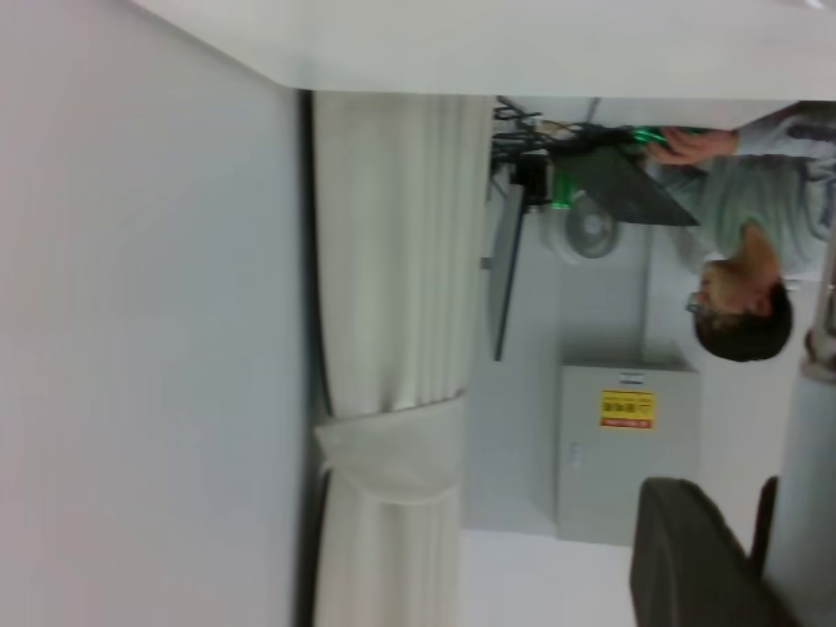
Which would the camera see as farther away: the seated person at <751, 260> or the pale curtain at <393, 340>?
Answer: the seated person
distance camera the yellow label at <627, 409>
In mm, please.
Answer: approximately 3532 millimetres
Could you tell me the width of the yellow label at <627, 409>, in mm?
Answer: approximately 170 millimetres
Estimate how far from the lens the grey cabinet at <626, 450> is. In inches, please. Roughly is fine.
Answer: approximately 140 inches
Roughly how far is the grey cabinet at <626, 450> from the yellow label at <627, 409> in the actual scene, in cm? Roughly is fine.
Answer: approximately 18 centimetres
